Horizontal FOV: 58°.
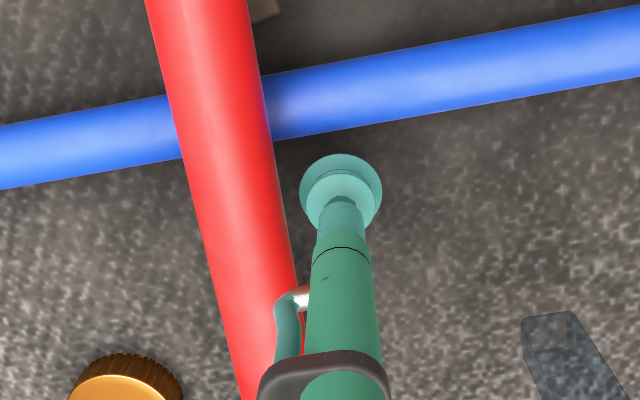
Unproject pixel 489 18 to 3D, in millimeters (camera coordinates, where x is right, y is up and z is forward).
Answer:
(66, 70, 227)

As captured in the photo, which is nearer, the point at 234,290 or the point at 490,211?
the point at 234,290

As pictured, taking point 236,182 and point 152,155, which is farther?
point 152,155

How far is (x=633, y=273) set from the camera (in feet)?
0.878

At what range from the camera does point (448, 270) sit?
0.887 feet

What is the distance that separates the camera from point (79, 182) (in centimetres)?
25.9

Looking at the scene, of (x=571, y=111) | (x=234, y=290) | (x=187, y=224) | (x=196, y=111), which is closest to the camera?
(x=196, y=111)

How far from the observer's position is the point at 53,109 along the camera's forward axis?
24.7 centimetres

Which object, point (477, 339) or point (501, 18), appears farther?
point (477, 339)

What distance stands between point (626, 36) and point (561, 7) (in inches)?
1.18

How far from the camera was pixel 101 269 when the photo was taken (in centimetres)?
27.6

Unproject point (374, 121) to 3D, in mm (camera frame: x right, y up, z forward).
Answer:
(21, 30, 223)

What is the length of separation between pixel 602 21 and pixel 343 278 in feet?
0.452

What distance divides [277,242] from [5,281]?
0.509 feet

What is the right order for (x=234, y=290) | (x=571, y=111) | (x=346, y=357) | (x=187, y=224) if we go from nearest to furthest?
(x=346, y=357)
(x=234, y=290)
(x=571, y=111)
(x=187, y=224)

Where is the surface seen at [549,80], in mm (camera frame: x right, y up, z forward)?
(83, 43, 211)

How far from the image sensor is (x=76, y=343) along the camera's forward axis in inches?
11.57

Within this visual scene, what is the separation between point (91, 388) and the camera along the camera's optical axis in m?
0.283

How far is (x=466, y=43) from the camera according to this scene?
213 mm

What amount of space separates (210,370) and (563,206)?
0.616ft

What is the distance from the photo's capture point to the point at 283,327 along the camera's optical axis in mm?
145

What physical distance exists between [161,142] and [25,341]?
0.146m

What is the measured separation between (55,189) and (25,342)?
8.9 cm
